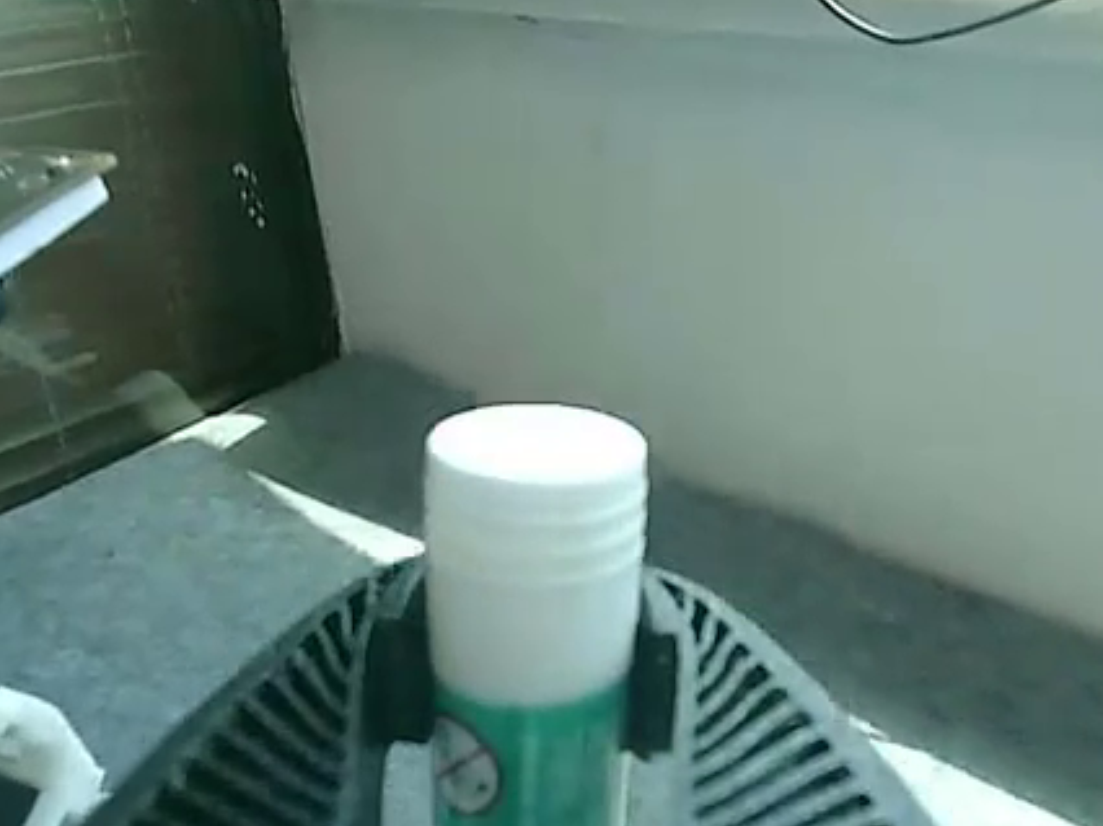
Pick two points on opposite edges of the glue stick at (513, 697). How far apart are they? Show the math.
Real size: about 1.9 cm
Endpoints: (438, 697), (625, 697)
Apparent size = 625 - 438 = 187 px
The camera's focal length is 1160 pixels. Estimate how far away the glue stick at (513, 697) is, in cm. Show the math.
Distance from the camera = focal length * real size / apparent size = 1160 * 1.9 / 187 = 11.8 cm
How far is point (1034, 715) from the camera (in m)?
0.459
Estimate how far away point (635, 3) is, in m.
0.494
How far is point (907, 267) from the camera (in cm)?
49.7
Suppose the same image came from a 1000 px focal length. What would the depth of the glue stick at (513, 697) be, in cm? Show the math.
Distance from the camera = focal length * real size / apparent size = 1000 * 1.9 / 187 = 10.2 cm
